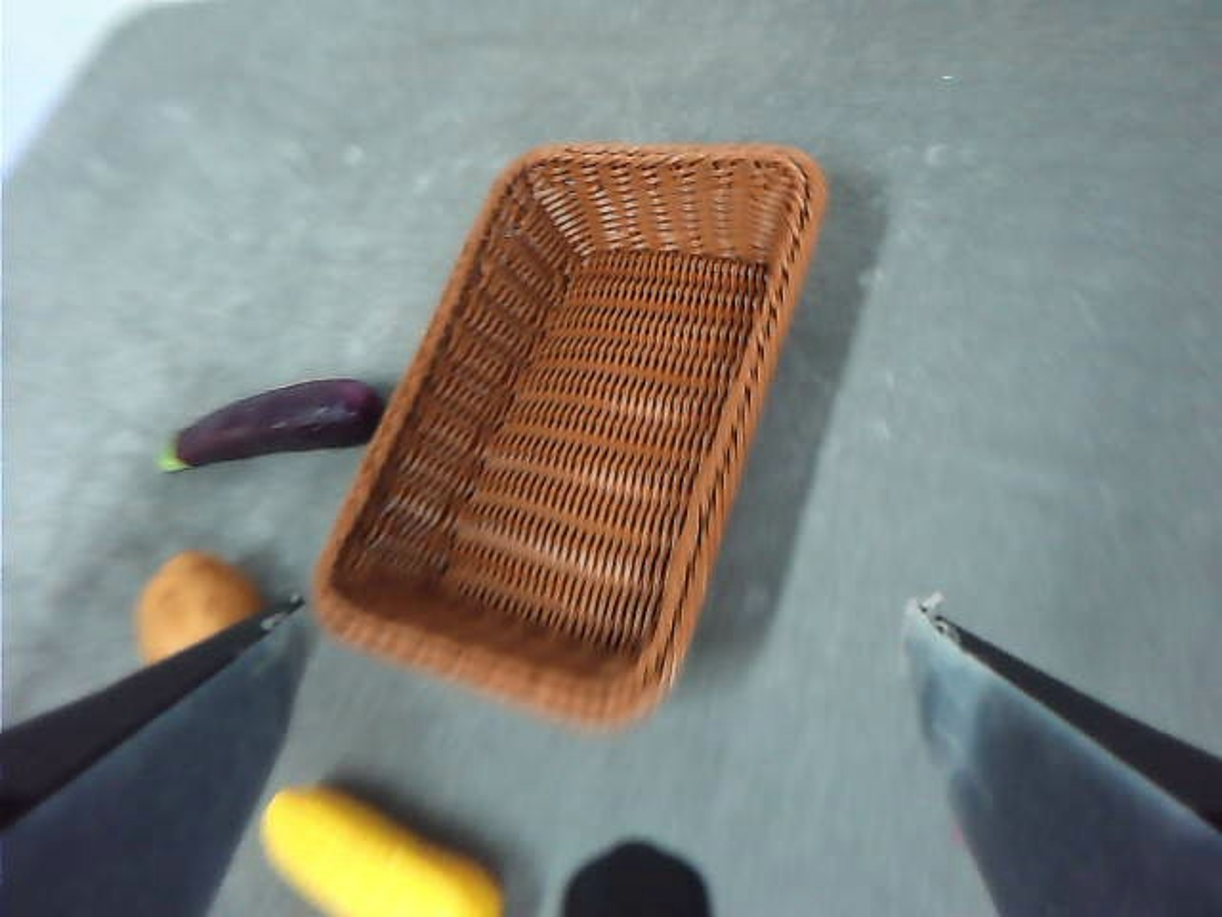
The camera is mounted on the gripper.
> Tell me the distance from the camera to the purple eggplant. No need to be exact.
The purple eggplant sits 50 cm from the camera.
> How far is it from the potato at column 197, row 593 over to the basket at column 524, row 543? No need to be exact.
Measured in 3D, the distance from the potato at column 197, row 593 to the basket at column 524, row 543 is 17 cm.
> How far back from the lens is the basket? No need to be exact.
The camera sees the basket at a depth of 44 cm.
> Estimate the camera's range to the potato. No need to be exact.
In this image, the depth of the potato is roughly 45 cm.
